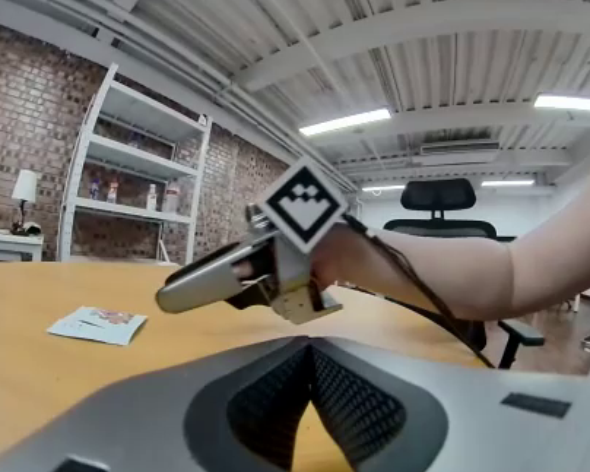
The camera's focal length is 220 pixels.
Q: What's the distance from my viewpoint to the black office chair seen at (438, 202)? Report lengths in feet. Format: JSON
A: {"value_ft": 3.1}
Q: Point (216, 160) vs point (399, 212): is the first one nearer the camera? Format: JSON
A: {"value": true}
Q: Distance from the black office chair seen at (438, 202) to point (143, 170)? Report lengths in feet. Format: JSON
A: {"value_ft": 7.2}
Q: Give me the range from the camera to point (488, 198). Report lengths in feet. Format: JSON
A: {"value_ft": 12.7}
